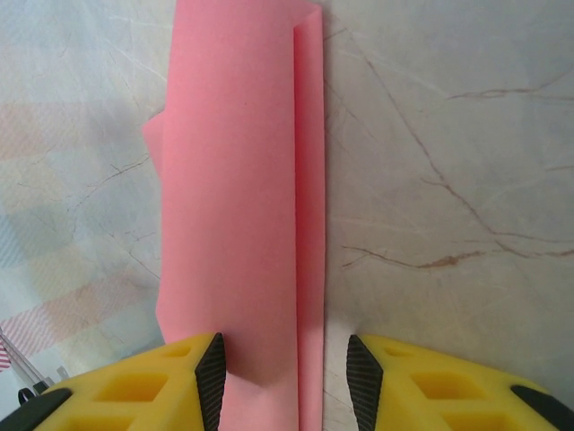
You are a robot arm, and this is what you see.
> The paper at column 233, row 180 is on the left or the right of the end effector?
left
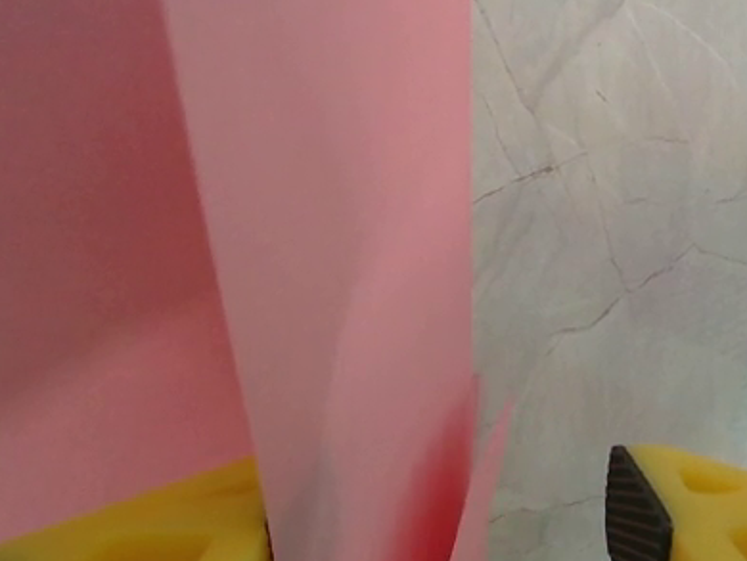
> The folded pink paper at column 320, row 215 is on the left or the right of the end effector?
left
